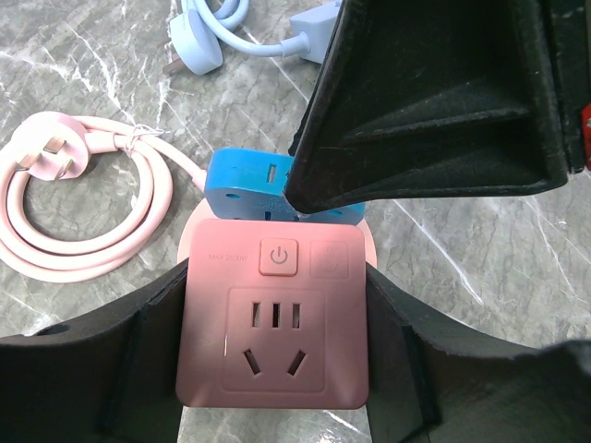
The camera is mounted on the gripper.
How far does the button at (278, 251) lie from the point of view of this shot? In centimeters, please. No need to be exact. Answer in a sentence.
The distance between the lens and the button at (278, 251) is 12 centimeters.
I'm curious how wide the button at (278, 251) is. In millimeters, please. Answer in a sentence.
The button at (278, 251) is roughly 12 millimeters across.
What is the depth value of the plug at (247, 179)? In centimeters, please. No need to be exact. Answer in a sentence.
The range from the camera to the plug at (247, 179) is 13 centimeters.
